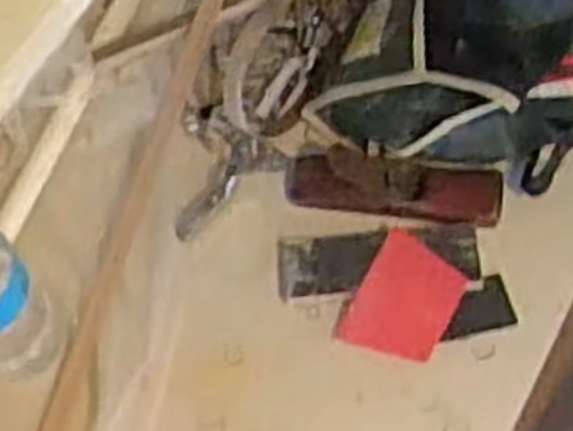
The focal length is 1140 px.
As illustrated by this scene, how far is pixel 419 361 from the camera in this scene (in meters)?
1.02

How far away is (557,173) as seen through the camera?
1.05 metres

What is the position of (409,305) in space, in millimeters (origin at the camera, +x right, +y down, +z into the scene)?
(110, 80, 1022)

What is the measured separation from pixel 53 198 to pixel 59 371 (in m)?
0.17

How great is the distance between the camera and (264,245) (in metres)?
1.07

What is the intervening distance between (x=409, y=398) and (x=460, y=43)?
1.094 feet

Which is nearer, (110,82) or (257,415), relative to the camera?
(257,415)

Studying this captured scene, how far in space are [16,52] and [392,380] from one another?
25.30 inches

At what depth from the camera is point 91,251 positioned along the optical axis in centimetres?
106.0

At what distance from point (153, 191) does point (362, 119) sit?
0.678 ft

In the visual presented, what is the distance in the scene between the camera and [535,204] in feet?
3.45

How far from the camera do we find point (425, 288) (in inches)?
40.20

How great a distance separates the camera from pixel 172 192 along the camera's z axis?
1.08 metres

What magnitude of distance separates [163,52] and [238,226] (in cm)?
19.0

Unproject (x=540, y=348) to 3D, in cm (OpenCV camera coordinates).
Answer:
(22.2, 11.6, 100.0)

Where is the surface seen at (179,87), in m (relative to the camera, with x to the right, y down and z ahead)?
(-0.103, -0.124, 1.105)

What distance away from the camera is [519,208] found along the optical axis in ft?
3.46

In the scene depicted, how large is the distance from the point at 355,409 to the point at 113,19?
46.5 cm

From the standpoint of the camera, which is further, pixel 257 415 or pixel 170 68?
pixel 170 68

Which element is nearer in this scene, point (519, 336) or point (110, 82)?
point (519, 336)

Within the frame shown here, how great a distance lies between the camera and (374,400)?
100.8 centimetres
